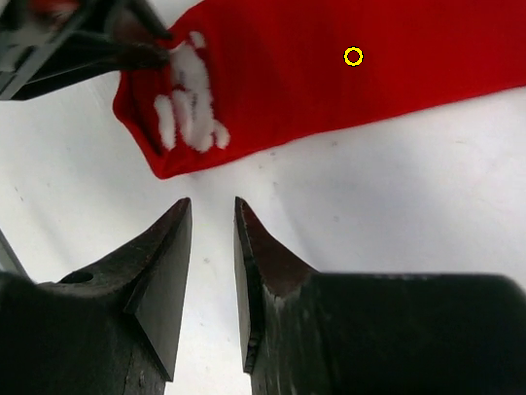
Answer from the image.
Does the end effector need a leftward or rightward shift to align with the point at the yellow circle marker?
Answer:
right
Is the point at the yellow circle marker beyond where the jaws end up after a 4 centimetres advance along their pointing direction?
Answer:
yes
